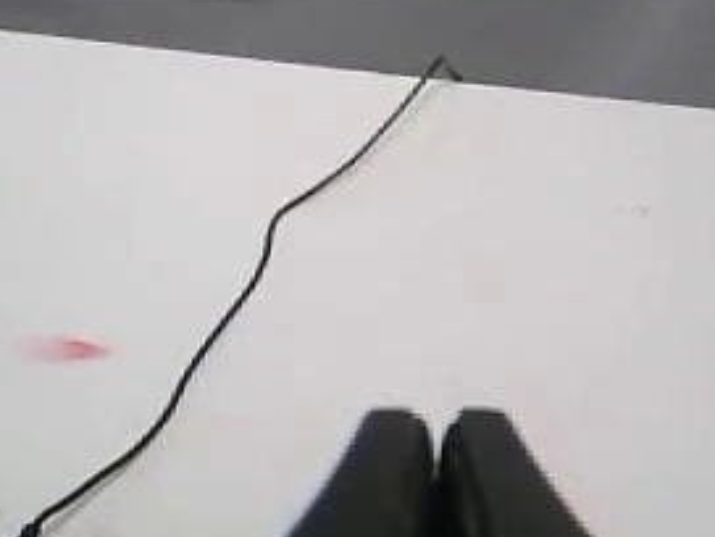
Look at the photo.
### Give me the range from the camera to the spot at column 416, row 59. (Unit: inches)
49.6 in

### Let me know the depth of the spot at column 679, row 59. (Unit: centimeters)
122.0 cm

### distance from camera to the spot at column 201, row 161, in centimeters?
61.8 cm

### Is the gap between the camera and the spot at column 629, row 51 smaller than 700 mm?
nope

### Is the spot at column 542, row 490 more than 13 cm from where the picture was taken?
nope

